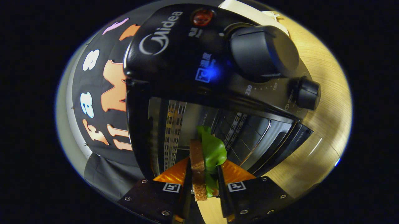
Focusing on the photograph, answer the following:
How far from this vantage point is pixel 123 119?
0.516 metres

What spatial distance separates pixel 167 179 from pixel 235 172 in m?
0.073

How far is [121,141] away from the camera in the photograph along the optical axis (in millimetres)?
627

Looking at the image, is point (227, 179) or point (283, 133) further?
point (283, 133)

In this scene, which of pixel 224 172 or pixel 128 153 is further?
pixel 128 153

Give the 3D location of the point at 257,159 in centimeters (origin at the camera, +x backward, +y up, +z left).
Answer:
(-15.0, -8.9, -10.1)

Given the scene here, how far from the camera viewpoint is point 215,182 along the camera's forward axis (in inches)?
3.83

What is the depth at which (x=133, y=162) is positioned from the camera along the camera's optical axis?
0.760 metres

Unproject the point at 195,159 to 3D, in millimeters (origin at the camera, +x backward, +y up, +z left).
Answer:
(-104, -55, 8)

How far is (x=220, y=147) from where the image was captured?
0.114 meters

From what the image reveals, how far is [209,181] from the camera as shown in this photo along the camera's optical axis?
9.8cm

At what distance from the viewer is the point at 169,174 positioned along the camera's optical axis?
8.8cm

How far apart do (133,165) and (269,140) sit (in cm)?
118.8

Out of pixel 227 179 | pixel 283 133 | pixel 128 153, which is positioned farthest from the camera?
pixel 128 153

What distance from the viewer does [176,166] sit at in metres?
0.107

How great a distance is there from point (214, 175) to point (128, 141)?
819 mm
